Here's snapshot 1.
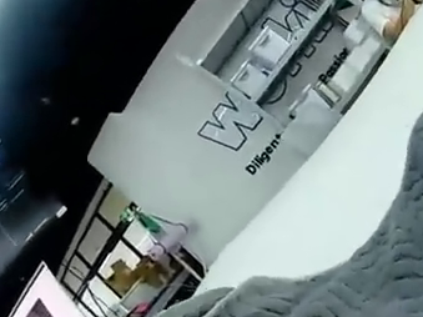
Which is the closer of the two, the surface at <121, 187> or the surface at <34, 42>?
surface at <34, 42>

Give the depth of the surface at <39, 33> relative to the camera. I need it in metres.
1.79

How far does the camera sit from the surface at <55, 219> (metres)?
0.56

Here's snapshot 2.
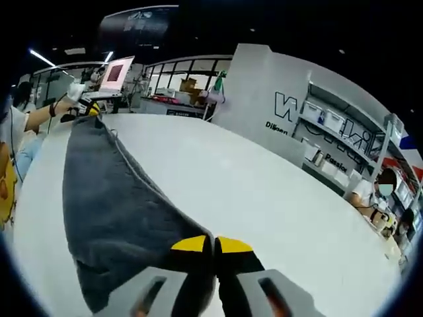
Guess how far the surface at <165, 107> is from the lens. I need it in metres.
2.15

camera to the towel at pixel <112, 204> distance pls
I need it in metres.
0.16

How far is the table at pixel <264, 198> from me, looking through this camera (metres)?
0.33

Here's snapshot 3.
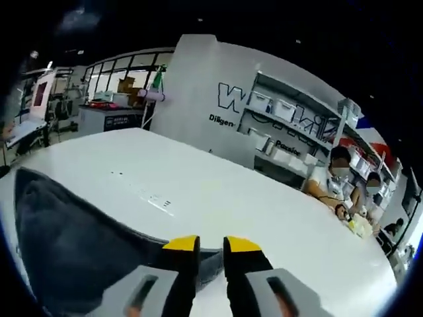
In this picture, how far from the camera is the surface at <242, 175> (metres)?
0.75

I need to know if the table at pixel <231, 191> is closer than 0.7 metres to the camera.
yes

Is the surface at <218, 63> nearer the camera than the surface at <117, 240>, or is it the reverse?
surface at <117, 240>

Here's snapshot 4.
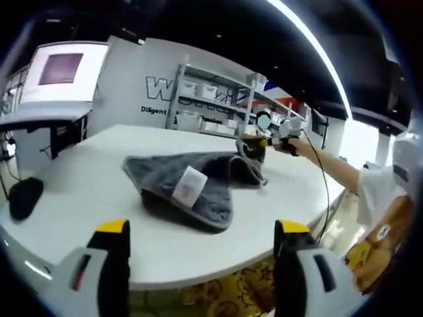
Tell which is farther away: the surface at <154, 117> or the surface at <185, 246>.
surface at <154, 117>

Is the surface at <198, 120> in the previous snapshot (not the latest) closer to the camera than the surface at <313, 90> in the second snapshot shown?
no

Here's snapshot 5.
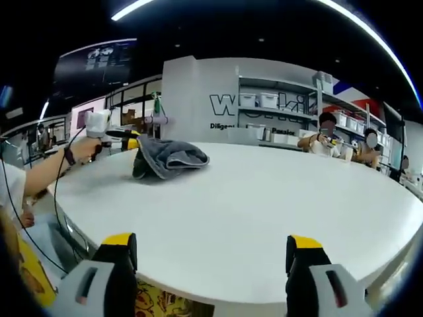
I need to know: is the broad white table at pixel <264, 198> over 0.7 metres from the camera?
no

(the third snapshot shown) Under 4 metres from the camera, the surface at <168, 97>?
yes

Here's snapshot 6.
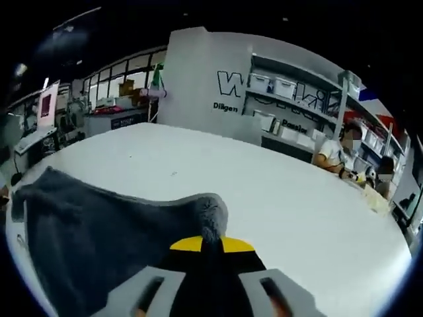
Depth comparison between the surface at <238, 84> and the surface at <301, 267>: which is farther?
surface at <238, 84>

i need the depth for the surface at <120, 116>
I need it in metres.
1.80

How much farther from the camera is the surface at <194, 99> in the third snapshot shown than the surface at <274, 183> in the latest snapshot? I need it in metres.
1.87

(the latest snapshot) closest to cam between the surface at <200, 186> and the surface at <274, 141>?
surface at <200, 186>

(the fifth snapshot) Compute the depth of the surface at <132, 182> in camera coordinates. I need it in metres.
0.36

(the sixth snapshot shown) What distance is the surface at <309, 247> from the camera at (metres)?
0.22

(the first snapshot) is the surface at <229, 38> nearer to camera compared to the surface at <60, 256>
yes

